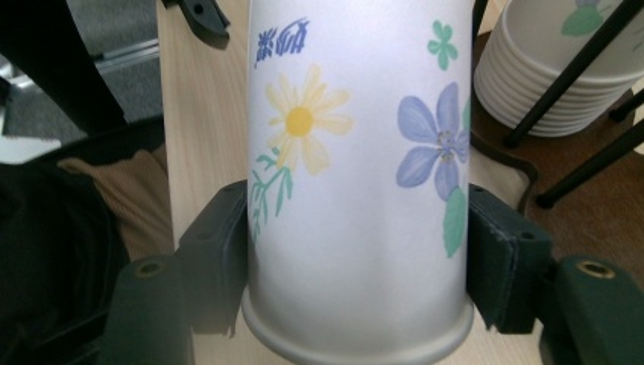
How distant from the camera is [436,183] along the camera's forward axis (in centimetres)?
5.6

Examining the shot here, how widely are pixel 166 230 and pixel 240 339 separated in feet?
0.475

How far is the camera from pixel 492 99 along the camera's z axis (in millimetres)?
187

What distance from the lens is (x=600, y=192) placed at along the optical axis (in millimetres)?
171

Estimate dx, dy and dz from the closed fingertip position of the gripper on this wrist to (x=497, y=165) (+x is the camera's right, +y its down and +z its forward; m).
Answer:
(0.095, -0.017, 0.081)

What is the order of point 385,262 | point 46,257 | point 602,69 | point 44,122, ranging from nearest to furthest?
point 385,262, point 602,69, point 46,257, point 44,122

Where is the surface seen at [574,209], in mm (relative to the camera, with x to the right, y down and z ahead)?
(130, 14, 168)

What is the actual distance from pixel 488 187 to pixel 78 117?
1.621 feet

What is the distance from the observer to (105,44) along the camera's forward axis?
4.041 feet

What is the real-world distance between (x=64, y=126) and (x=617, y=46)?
136.5cm

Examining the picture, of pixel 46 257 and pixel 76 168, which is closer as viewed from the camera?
pixel 46 257

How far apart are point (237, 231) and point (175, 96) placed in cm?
20.3

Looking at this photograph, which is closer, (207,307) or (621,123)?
(207,307)

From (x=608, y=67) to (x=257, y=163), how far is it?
163 millimetres

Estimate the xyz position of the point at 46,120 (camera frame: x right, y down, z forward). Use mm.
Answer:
(-927, -206, 1104)

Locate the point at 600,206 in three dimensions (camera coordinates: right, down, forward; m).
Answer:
(0.143, 0.012, 0.167)

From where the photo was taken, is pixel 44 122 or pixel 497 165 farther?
pixel 44 122

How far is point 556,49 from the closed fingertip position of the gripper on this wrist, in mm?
118

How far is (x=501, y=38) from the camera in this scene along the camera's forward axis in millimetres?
167

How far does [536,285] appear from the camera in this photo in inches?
2.38

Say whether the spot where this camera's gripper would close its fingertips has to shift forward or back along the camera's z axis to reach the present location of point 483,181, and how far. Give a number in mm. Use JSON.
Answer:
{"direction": "forward", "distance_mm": 78}

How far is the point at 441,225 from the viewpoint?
0.189 ft

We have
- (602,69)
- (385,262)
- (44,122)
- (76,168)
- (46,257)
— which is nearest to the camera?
(385,262)

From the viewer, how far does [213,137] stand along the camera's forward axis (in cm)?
21.8

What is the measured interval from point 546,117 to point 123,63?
1373 millimetres

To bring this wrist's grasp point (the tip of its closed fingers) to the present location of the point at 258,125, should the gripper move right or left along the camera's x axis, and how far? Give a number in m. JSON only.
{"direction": "left", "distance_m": 0.020}

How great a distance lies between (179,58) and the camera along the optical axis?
9.95 inches
